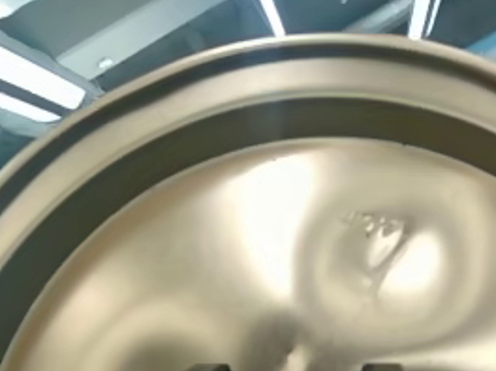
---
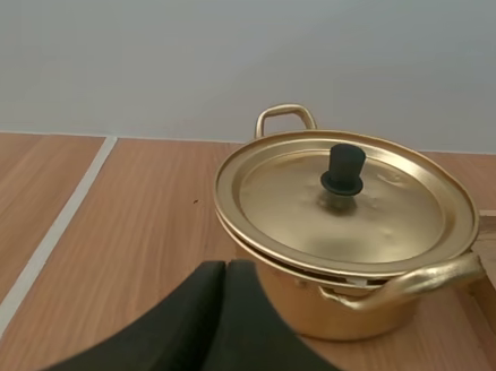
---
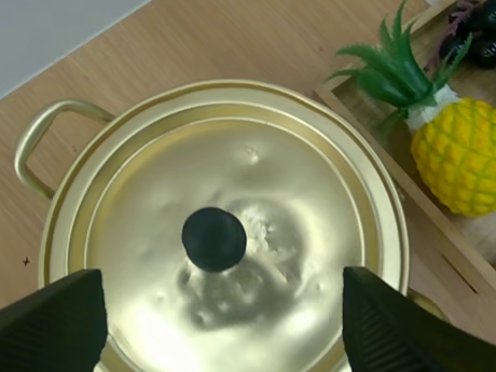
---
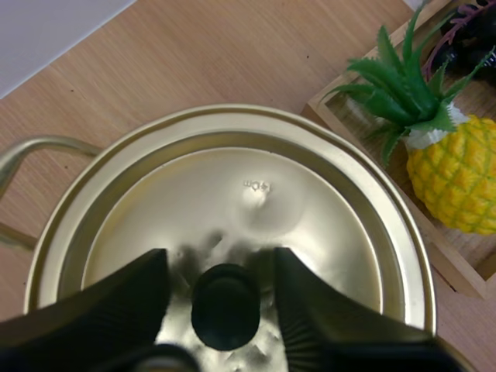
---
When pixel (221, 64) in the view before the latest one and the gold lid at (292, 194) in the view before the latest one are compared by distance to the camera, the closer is the gold lid at (292, 194) in the view before the latest one.
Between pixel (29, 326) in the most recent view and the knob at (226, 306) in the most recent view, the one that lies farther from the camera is the knob at (226, 306) in the most recent view.
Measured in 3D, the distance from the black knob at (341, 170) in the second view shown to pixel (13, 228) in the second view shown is 26.3 cm.
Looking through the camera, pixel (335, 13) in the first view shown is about 429.2 cm away.
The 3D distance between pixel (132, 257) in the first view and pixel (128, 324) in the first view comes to 1.3 cm.
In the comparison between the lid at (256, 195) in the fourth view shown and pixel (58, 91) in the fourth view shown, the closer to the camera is the lid at (256, 195) in the fourth view shown.
